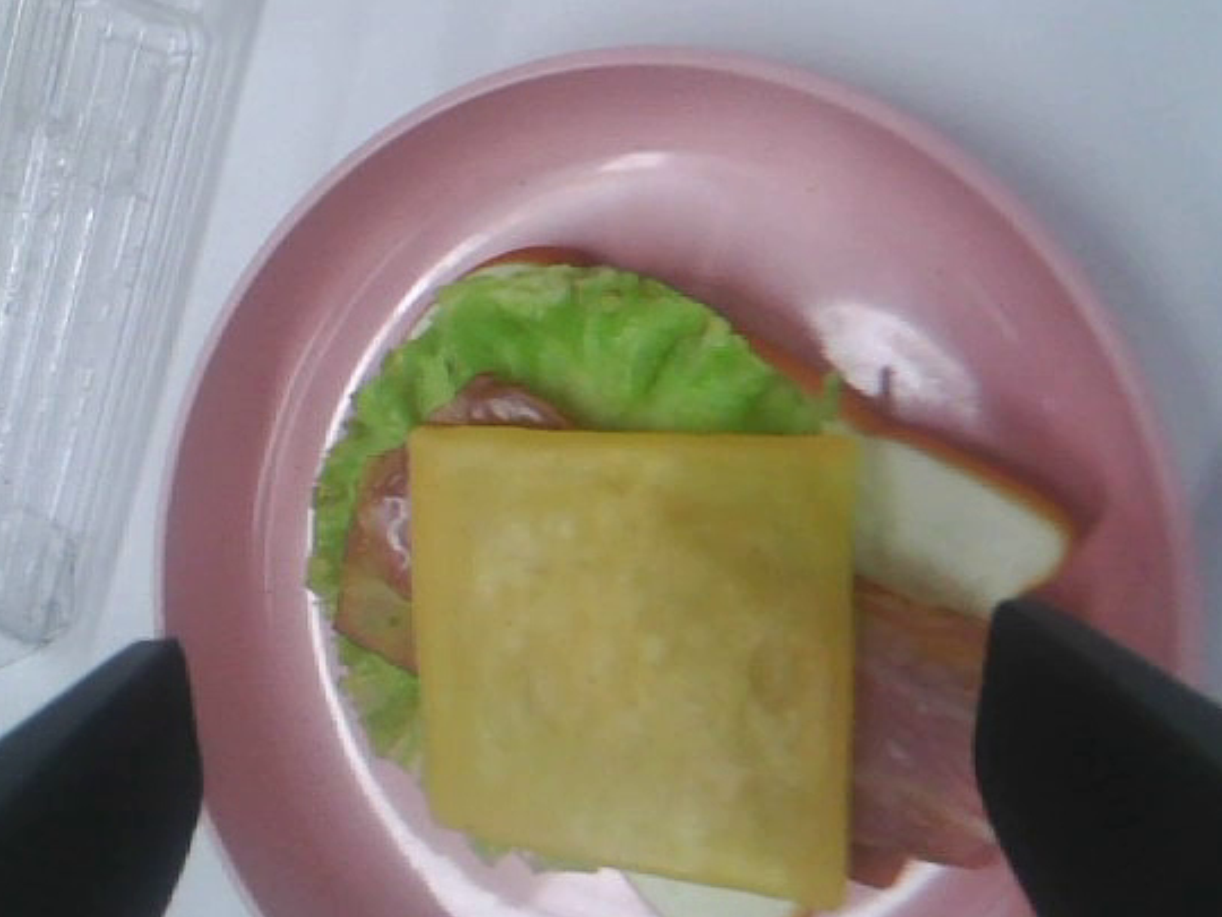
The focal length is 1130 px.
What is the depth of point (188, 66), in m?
0.29
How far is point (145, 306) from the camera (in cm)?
29.4
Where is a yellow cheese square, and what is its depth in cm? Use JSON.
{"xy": [634, 596], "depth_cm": 20.7}
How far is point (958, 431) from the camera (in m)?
0.21
